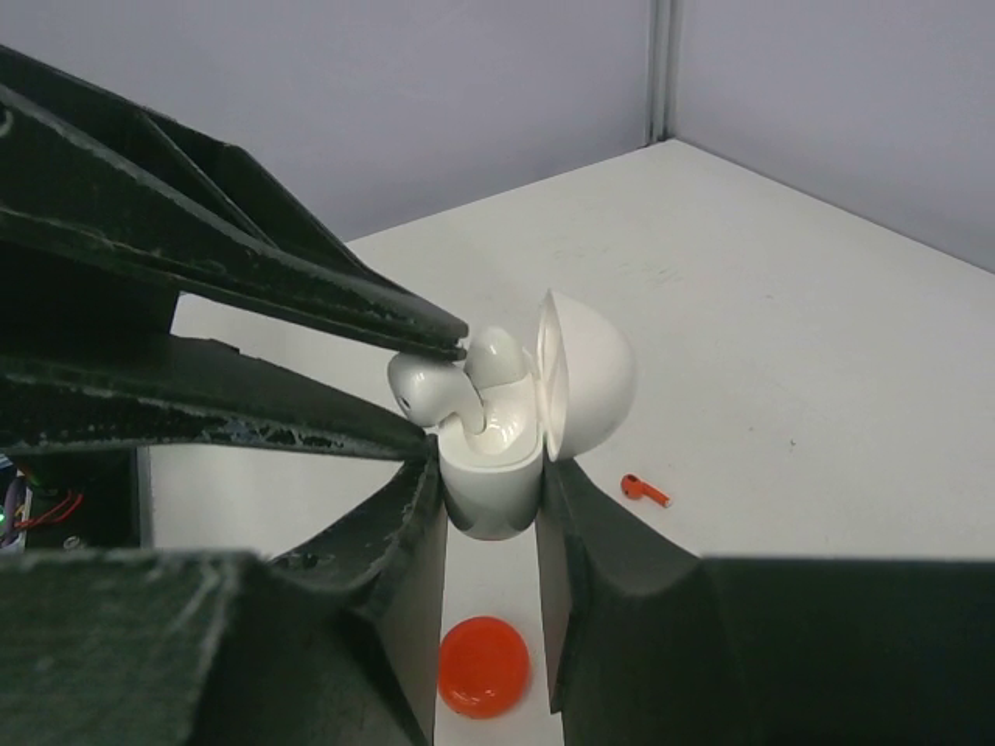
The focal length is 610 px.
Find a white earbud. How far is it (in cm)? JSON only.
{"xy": [432, 389], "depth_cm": 11.5}
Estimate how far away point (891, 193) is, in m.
0.61
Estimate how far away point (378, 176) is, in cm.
75.6
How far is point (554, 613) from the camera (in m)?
0.10
